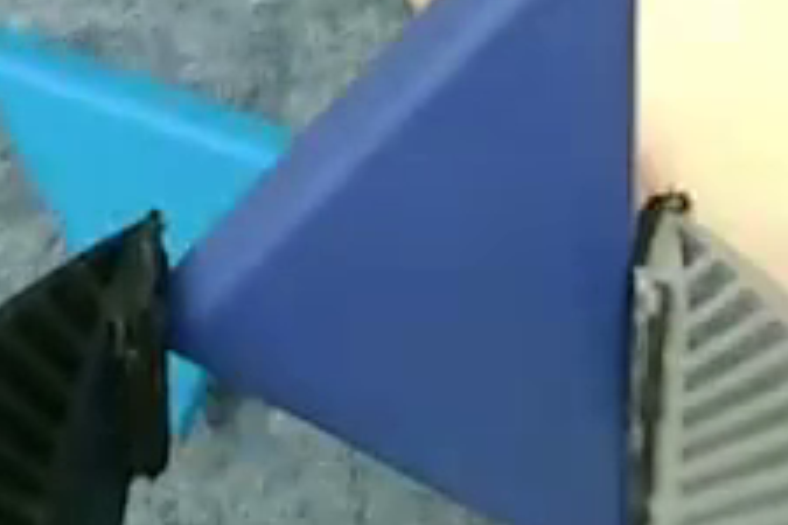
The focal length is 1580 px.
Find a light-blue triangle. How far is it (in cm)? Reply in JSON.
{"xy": [117, 145], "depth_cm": 15.5}
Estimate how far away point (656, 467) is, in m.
0.096
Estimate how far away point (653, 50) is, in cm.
15.7
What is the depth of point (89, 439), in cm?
10.7
